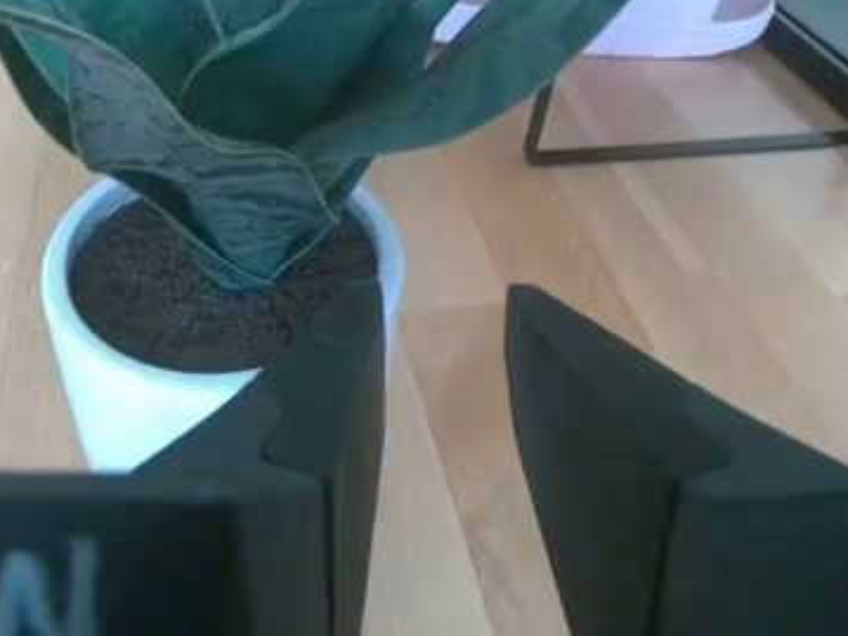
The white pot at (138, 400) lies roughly 10.4 cm from the fingertips.
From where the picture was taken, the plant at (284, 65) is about 14.0 cm away.
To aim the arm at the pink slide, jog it 18.3 cm to the right and 0.8 cm up.
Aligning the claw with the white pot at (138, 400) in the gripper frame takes 6.6 cm to the left and 5.2 cm down.
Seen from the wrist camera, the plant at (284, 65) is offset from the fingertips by 2.6 cm to the left.
